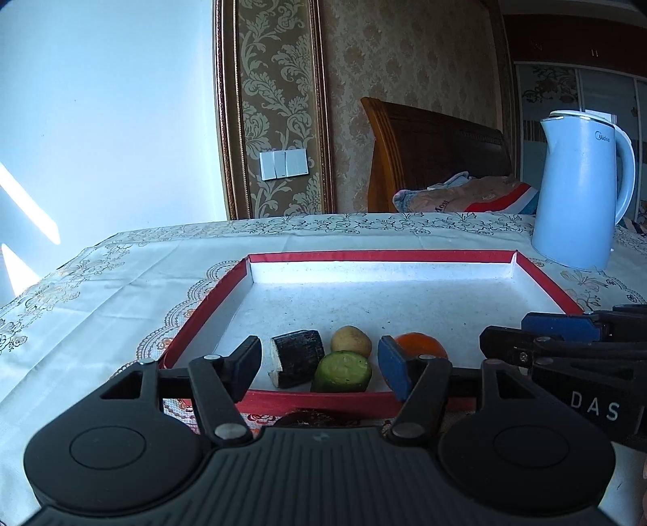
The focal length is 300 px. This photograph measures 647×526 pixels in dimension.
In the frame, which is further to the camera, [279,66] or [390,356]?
[279,66]

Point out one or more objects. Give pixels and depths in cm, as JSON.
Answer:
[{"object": "cucumber", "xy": [343, 372], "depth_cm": 16.8}]

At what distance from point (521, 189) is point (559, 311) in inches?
65.43

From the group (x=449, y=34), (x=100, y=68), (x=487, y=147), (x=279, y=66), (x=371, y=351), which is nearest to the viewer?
(x=371, y=351)

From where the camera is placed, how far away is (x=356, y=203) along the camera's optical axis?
4.088ft

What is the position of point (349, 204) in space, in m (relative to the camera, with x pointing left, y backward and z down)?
(-0.122, -1.227, -0.266)

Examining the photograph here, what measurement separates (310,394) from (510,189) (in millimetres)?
1750

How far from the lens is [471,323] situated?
0.241 meters

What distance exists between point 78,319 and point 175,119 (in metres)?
0.677

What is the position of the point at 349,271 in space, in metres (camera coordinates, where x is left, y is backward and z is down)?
(-0.031, -0.325, 0.002)

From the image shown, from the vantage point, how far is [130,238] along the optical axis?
0.595 metres

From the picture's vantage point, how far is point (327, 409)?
153 mm

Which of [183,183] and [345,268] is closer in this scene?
[345,268]

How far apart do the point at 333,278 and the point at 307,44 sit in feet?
3.124

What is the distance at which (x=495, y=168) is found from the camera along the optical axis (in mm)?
1889

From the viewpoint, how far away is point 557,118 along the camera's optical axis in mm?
293

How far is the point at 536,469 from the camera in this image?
0.038 metres

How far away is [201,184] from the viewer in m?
0.828
